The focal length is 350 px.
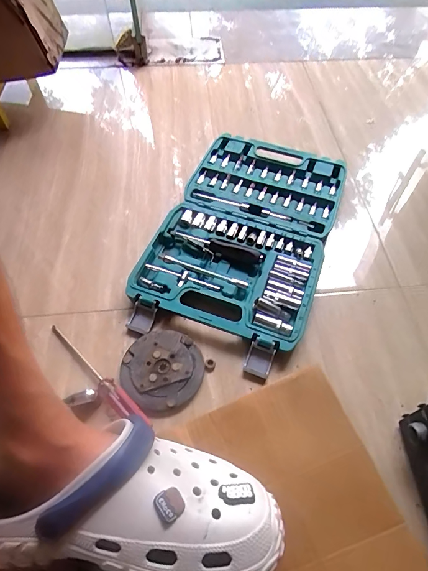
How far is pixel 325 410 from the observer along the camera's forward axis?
36.8 cm

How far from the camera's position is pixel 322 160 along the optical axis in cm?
63.1

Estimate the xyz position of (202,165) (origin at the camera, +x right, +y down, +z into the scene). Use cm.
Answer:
(-1.9, -20.9, 62.2)

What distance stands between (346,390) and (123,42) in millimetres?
852

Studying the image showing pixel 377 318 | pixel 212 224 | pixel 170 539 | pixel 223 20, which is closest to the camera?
pixel 170 539

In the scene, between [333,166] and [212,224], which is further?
[333,166]

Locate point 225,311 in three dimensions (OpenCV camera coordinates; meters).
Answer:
(0.016, 0.034, 0.467)

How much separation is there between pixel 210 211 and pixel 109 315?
21.9cm

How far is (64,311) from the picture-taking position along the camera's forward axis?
499 millimetres

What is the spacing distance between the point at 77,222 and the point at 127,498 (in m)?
0.436

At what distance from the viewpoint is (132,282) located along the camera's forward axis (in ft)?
1.619

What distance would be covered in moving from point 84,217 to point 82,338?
0.699ft

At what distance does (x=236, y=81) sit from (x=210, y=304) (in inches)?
22.43

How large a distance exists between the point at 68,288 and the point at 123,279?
82 mm

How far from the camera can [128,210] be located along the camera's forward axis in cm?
60.3

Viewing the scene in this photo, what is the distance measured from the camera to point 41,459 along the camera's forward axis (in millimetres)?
267

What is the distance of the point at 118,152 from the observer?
68.8 centimetres

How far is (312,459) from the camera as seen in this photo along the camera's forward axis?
353mm

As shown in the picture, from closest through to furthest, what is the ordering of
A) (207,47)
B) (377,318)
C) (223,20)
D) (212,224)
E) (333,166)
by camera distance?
(377,318)
(212,224)
(333,166)
(207,47)
(223,20)

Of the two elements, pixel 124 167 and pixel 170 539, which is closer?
pixel 170 539

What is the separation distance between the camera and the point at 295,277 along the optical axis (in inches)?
19.62

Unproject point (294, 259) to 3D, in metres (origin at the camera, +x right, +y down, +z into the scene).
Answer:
(0.117, -0.038, 0.516)
